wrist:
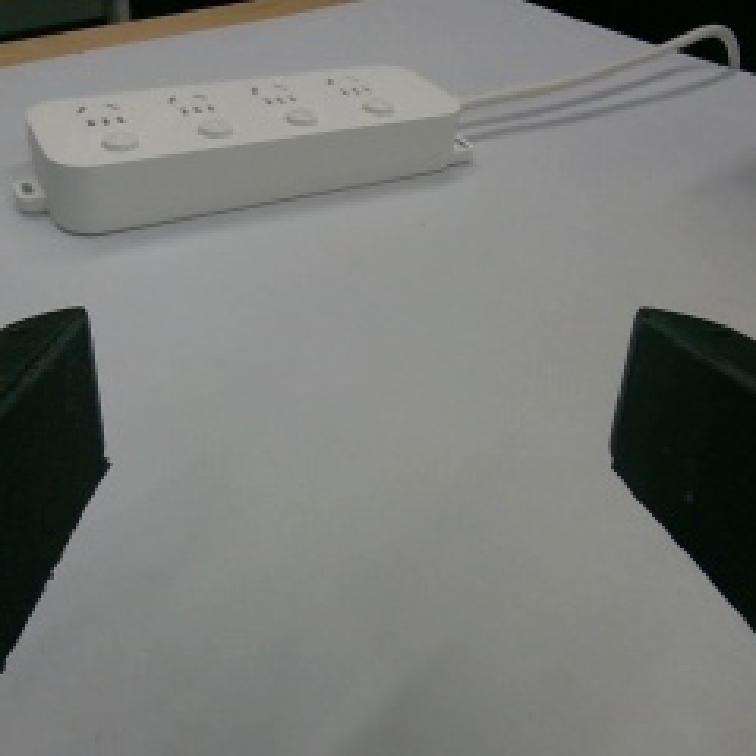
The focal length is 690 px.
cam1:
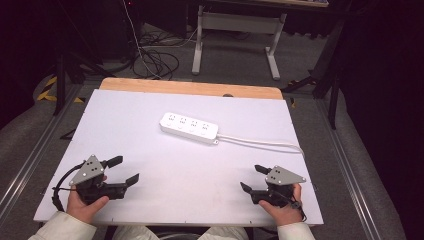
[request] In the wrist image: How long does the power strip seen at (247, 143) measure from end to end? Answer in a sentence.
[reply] My estimate is 20.0 cm.
